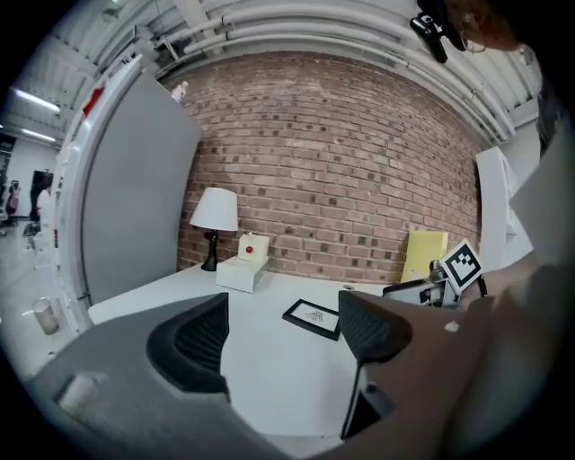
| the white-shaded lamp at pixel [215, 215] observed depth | 49.6 cm |
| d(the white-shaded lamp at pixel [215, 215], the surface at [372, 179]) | 78.1 cm |
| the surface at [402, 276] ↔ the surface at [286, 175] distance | 85.6 cm |
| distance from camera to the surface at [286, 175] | 66.2 cm |
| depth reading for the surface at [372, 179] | 63.7 cm |
